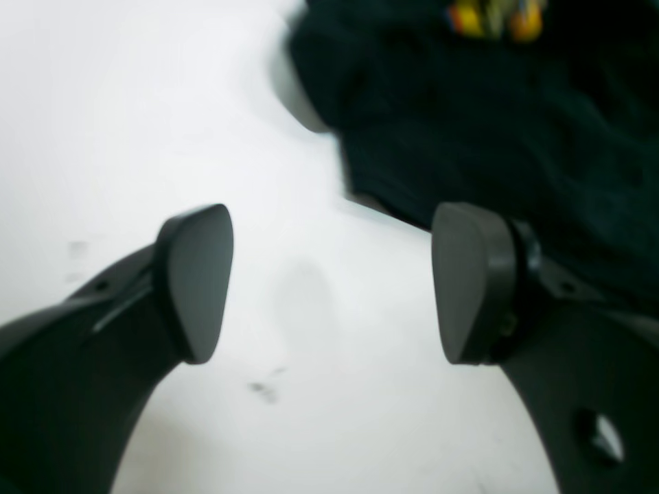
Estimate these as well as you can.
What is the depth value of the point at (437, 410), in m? 0.183
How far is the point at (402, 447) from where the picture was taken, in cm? 17.5
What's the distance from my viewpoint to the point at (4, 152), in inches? 8.7
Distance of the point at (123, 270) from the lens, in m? 0.082
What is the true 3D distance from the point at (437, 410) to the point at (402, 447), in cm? 2.5
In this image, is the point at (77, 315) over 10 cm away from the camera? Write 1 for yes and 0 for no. 0
